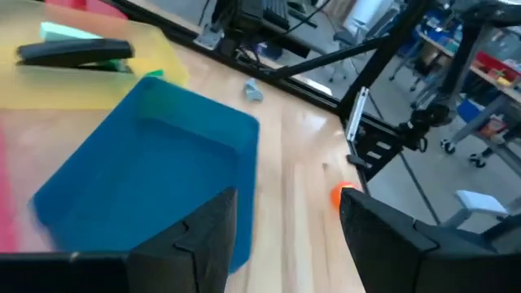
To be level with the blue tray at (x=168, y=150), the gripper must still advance 26.4 cm.
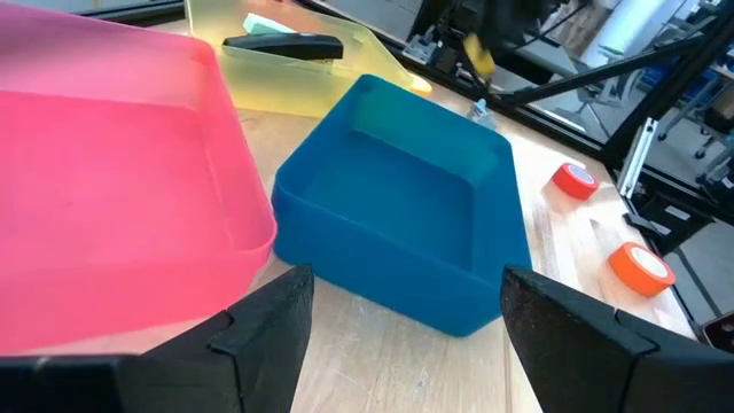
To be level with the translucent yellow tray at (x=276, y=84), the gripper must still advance 32.0 cm.
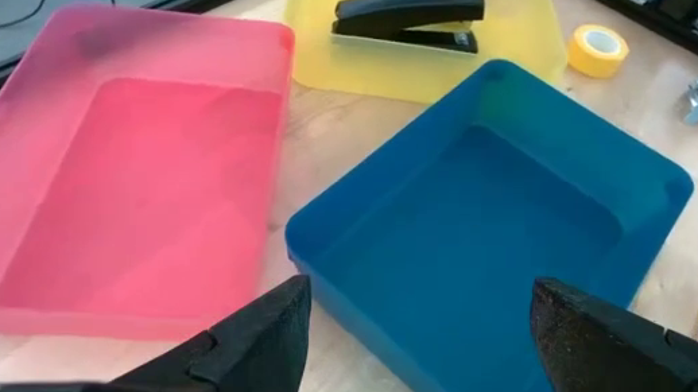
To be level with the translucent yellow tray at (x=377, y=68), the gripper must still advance 31.7 cm.
